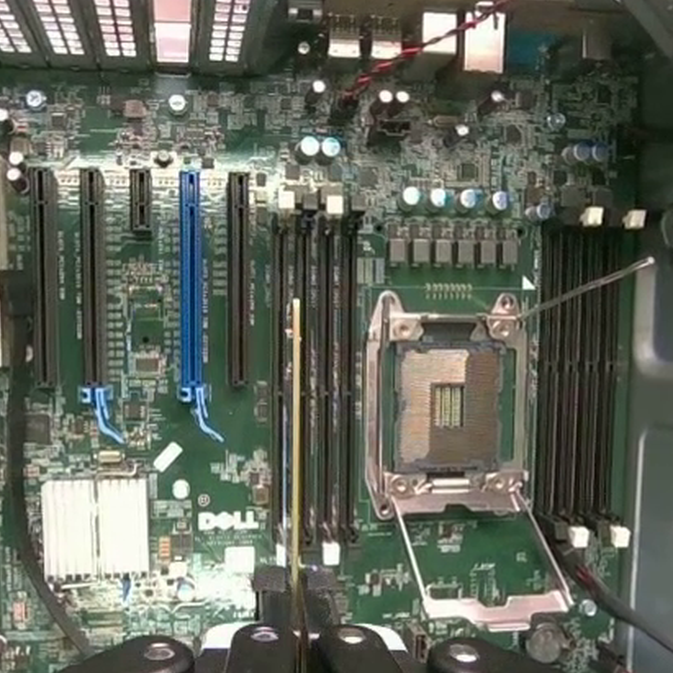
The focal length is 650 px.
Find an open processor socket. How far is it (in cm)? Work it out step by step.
Location: (451, 406)
Edge pixels: (445, 313), (445, 510)
Apparent span = 510 - 313 = 197 px
True span ≈ 8.8 cm
Depth = focal length * true span / apparent span = 650 * 8.8 / 197 = 29.0 cm
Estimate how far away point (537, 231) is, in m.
0.29
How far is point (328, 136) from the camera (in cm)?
28.0
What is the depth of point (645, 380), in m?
0.30
